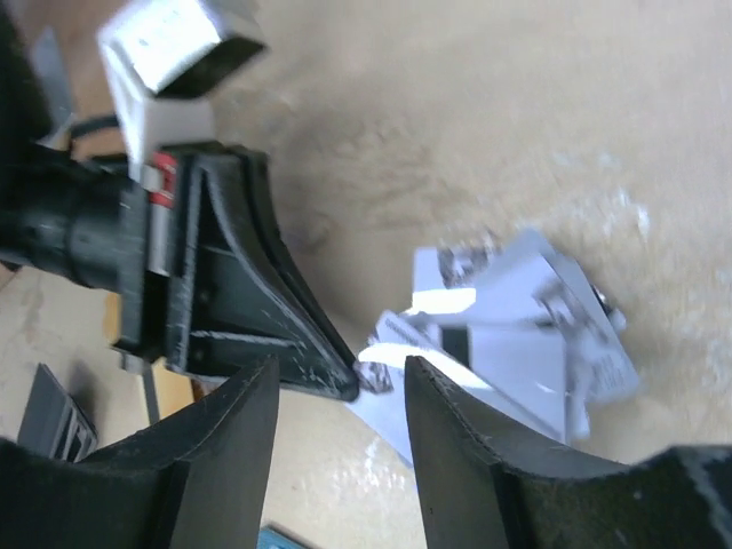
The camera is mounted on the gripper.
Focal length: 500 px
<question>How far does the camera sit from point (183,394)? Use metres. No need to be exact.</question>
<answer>about 0.31 m</answer>
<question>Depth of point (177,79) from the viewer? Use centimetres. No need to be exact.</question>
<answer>about 18 cm</answer>
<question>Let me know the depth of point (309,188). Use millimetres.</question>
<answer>about 295 mm</answer>
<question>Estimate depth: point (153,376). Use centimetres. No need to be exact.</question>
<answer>about 32 cm</answer>
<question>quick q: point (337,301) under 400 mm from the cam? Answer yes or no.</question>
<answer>yes</answer>
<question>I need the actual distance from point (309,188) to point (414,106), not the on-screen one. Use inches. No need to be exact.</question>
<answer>about 3 in</answer>
